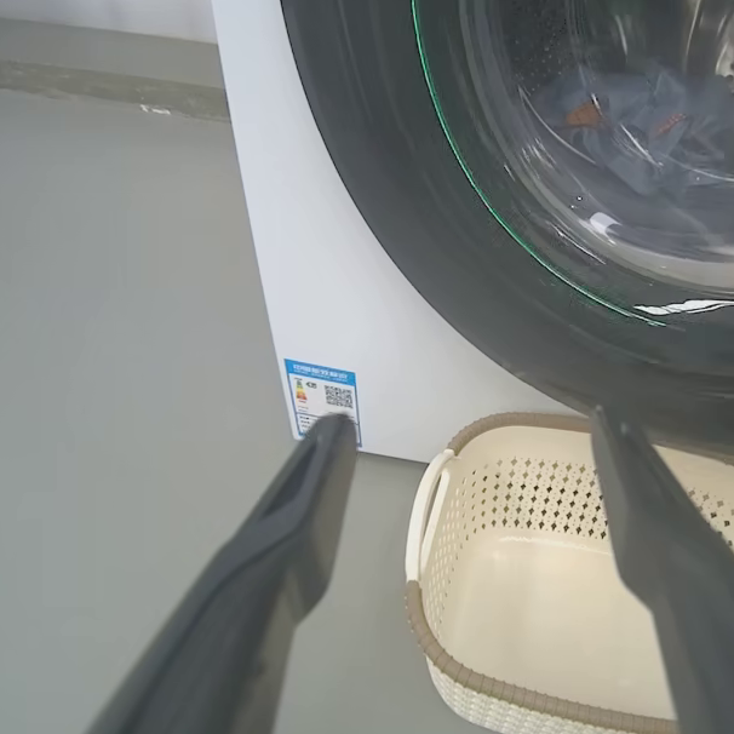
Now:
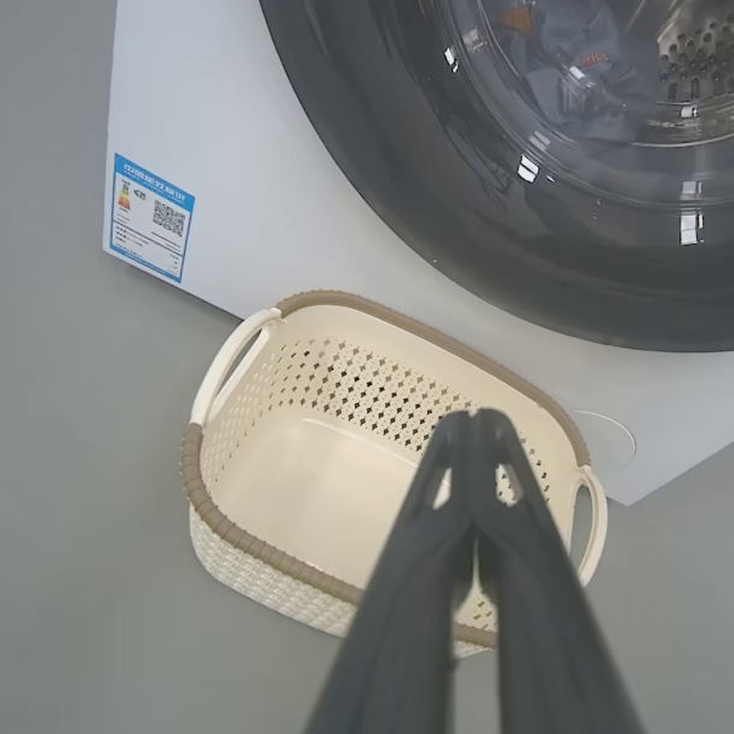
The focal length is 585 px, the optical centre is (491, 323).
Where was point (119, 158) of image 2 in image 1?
[288, 361]
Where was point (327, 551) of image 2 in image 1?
[561, 678]
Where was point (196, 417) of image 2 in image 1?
[411, 574]
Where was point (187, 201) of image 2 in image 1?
[349, 378]
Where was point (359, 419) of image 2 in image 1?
[549, 525]
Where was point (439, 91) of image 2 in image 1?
[512, 220]
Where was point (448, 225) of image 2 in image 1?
[574, 328]
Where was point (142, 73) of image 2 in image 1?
[283, 289]
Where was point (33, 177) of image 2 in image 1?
[224, 393]
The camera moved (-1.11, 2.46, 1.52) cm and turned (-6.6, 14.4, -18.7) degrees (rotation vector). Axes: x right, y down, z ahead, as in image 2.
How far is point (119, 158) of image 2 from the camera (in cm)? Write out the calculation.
Match in image 1: (288, 361)
Lens distortion: too large to triangulate
Depth ~ 43.9 cm
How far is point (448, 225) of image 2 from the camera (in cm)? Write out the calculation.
Match in image 1: (574, 328)
Lens distortion: small
Without the rotation = (574, 328) rotated by (6.6, -14.4, 18.7) degrees = (434, 264)
Shift in y = 264 - 225 = 39 px
Pixels from centre = 264 - 323 = -59 px
Depth = (focal length * move down - pixels from centre * move ahead) / shift = (585 * 2.46 - (-59) * 1.52) / 39 = (1439.1 - (-89.68)) / 39 = 1528.78 / 39 = 39.2 cm
